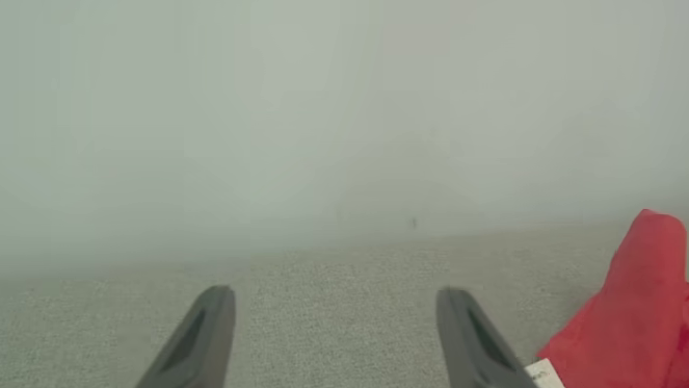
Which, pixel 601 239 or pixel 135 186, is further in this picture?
pixel 135 186

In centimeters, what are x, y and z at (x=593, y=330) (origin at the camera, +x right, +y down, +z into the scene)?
(13.0, 7.0, 25.7)

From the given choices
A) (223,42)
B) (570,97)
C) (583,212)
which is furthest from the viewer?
(583,212)

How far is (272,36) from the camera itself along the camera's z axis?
453 millimetres

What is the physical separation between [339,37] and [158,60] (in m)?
0.156

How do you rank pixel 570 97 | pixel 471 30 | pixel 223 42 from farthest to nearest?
pixel 570 97 > pixel 471 30 > pixel 223 42

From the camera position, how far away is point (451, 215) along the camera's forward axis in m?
0.587

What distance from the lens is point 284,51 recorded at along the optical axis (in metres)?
0.460

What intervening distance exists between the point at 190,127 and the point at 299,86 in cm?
10.5

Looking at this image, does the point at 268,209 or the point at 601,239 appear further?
the point at 268,209

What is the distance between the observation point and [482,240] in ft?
1.333

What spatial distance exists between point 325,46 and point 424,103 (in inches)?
4.51

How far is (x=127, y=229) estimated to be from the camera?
491 mm

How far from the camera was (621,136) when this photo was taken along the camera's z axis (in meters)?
0.601

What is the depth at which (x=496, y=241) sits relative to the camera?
15.93 inches

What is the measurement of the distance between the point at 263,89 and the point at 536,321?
302 millimetres

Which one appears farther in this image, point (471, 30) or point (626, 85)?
point (626, 85)

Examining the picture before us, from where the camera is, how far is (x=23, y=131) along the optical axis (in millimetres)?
428

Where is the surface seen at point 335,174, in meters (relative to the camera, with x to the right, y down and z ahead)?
(-0.009, -0.019, 0.526)

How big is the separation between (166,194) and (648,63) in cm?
51.4

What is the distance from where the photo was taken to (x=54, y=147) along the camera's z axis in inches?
17.33

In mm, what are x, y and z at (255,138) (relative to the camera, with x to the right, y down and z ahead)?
(-84, -51, 486)

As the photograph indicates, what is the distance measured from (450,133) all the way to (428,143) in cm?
2.4
